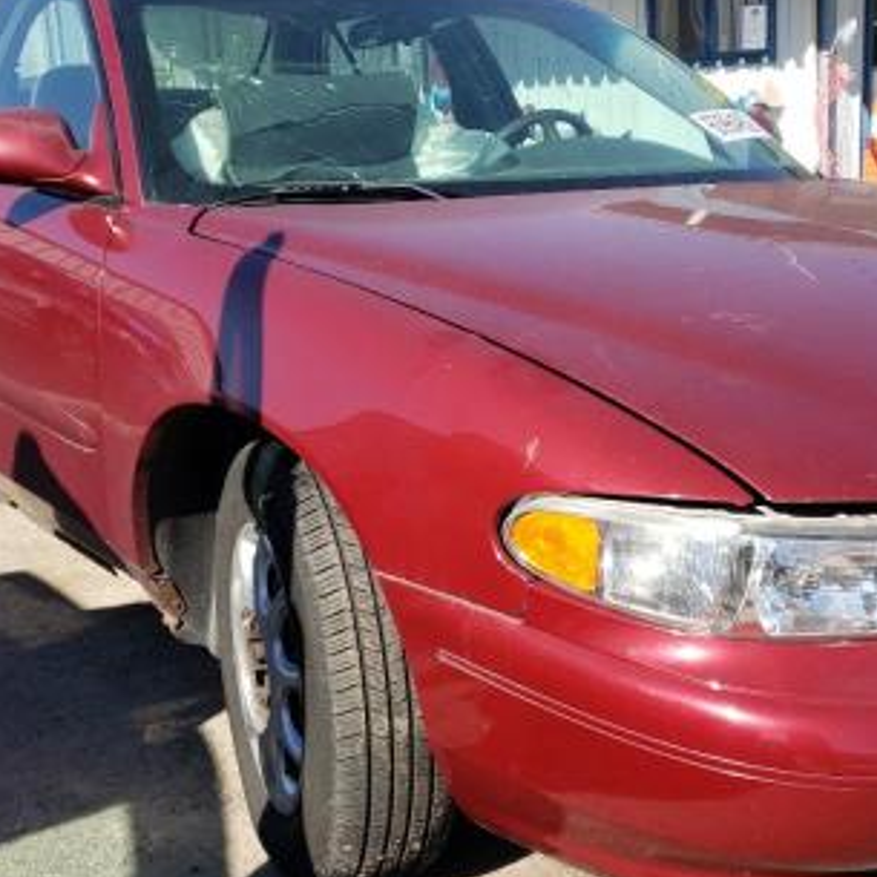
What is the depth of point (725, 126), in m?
3.406
